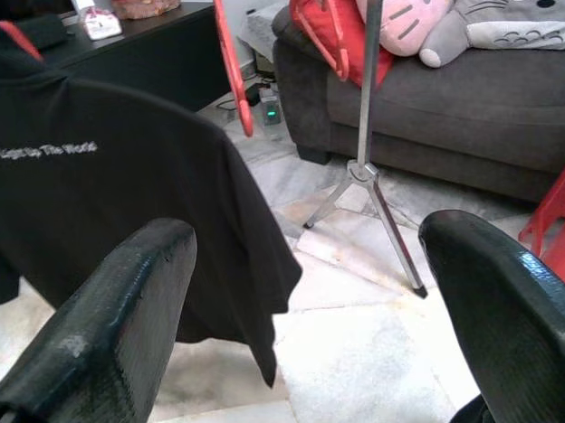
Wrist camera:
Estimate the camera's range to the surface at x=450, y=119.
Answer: 39.2 in
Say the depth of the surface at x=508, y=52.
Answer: 38.2 in
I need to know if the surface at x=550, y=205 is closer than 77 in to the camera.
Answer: Yes
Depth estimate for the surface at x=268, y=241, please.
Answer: 16.9 in
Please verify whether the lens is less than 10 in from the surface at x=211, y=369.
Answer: No
